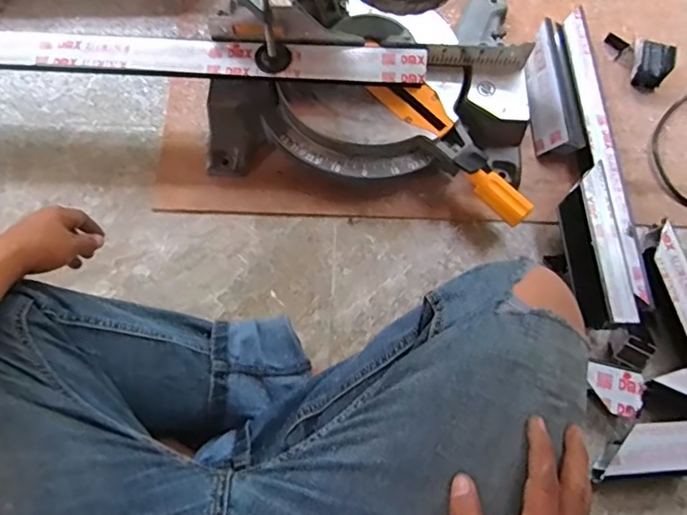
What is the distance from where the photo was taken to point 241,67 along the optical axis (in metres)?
0.696

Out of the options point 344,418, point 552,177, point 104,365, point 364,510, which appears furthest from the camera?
point 552,177

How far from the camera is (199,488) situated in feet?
1.491

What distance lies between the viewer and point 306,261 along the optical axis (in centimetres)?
75.4

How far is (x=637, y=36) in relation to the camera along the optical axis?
87.3 cm

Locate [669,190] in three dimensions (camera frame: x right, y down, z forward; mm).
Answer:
(485, -102, 803)

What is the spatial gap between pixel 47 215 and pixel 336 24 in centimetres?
46.8

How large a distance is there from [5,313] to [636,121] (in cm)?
89.6

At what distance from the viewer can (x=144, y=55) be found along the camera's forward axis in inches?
27.87

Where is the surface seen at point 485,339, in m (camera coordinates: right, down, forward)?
(0.123, 0.070, 0.469)

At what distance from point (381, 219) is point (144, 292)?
35.3 cm

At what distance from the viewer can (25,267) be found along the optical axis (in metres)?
0.529

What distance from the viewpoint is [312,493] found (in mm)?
441

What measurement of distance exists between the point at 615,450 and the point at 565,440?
0.290m

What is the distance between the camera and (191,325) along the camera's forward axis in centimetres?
64.1

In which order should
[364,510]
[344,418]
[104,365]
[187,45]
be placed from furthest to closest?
[187,45]
[104,365]
[344,418]
[364,510]

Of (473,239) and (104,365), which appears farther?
(473,239)

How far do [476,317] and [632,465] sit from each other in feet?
1.109

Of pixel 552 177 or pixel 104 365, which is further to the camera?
pixel 552 177

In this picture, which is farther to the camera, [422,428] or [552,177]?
[552,177]

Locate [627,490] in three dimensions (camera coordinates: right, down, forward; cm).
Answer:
(34.3, 28.2, 67.2)

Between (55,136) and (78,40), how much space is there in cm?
17.5

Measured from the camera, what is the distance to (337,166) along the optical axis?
73.5 centimetres
